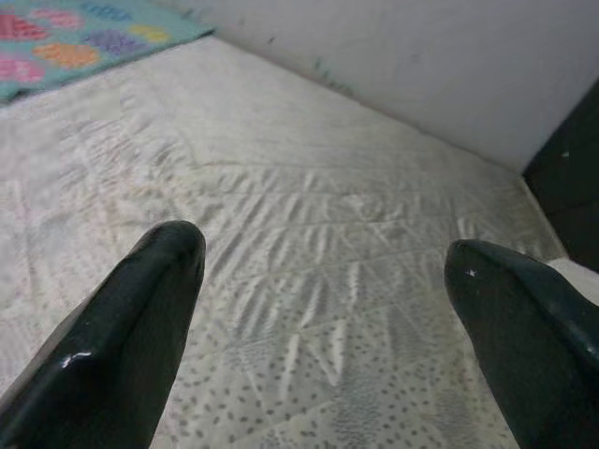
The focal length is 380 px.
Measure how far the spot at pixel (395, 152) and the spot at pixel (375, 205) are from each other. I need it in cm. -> 33.3 centimetres.
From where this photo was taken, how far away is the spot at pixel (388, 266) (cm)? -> 70.4 centimetres.
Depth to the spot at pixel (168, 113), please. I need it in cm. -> 83.8 centimetres.
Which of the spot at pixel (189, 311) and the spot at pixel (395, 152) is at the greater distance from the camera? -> The spot at pixel (395, 152).
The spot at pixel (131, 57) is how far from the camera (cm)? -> 97.6 centimetres.
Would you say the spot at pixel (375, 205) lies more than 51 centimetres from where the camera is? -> Yes.
